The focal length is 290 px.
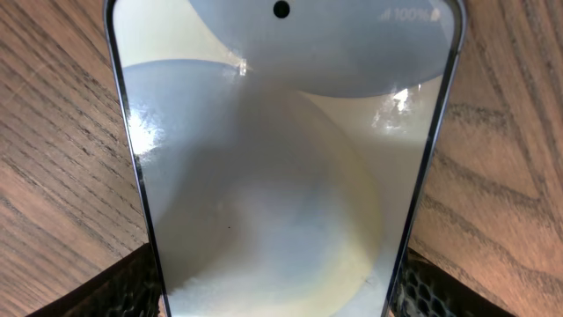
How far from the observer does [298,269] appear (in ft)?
0.28

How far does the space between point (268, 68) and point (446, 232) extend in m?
0.08

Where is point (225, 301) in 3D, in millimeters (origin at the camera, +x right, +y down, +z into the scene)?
(-18, 46, 92)

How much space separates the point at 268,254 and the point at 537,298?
3.97 inches

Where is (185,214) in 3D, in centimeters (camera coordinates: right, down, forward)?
(-2.7, 1.5, 7.8)

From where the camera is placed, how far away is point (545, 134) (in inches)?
3.03

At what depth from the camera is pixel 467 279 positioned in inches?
3.90

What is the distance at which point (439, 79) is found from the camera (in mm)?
62

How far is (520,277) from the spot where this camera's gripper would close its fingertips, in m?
0.08

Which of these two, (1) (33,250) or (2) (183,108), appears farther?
(1) (33,250)

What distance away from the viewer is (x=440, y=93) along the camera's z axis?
0.209ft

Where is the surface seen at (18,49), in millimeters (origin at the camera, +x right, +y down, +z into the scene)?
(-66, -27, 71)

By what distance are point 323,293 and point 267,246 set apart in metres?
0.03

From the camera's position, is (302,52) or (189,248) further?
(189,248)

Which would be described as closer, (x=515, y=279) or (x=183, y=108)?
(x=183, y=108)

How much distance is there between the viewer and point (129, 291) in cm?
7.4

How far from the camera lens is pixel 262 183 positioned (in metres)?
0.07

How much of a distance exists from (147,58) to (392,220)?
2.88 inches

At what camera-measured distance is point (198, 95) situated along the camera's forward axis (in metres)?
0.07

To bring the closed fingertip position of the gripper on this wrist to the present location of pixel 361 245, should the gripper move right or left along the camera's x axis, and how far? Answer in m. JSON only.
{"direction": "right", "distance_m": 0.023}

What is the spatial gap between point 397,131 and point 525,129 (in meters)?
0.04

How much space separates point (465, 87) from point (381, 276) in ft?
0.19

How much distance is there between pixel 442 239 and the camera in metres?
0.09

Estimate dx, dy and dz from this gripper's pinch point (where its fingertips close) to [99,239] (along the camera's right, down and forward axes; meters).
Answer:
(-0.060, -0.006, 0.000)
